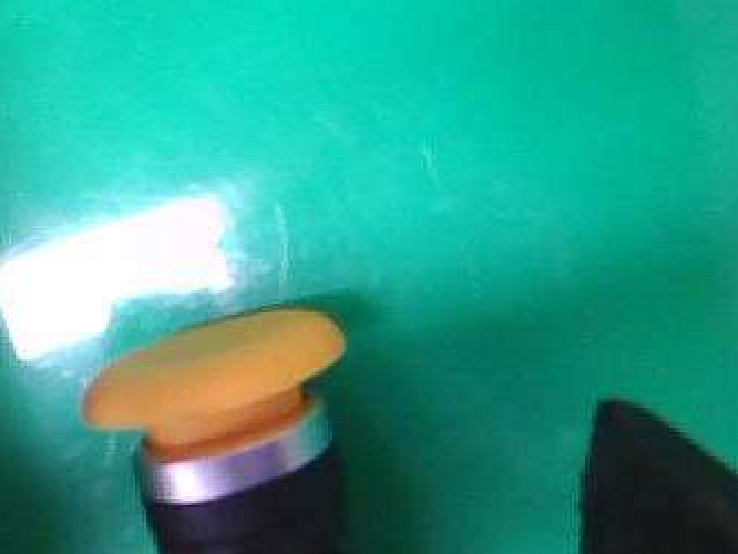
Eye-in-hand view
> vertical distance from gripper axis to the green tray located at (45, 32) (tool frame), in millimetres? Tell me briefly.
33 mm up.
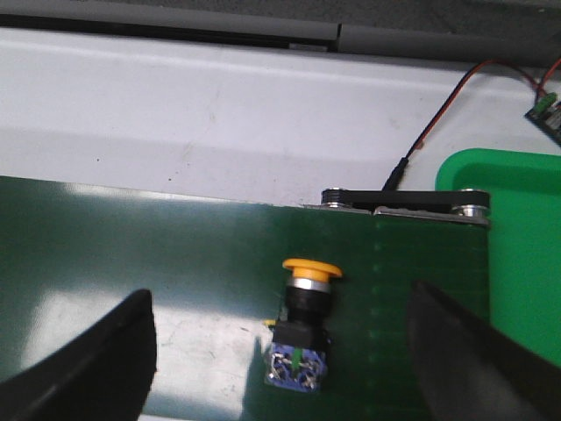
> vertical distance from gripper axis to the small circuit board located at (544, 114) (tool frame), in millimetres? Tell me briefly.
7 mm up.
